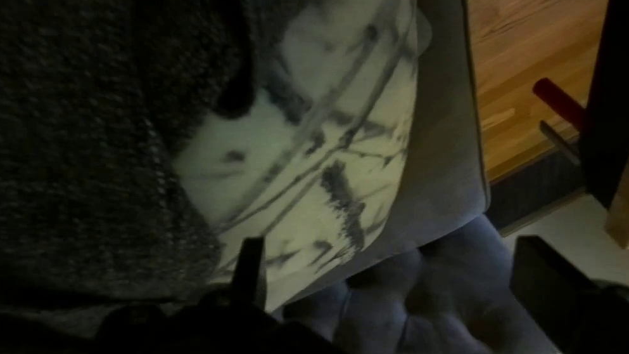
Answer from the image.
I need to know which is nearer the camera, the surface at (498,66) or the surface at (541,188).
=> Looks like the surface at (498,66).
Looking at this photo, is the surface at (527,101) farther from the camera than the surface at (495,287)? Return a boolean.
=> true
What is the depth value of the surface at (474,24), in feet? Roughly is fine.
=> Around 4 ft.
